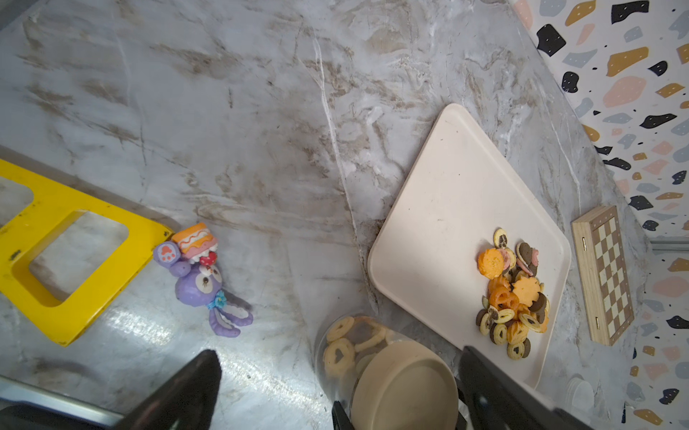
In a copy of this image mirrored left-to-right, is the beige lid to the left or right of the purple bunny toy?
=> left
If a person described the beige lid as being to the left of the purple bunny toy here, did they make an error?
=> yes
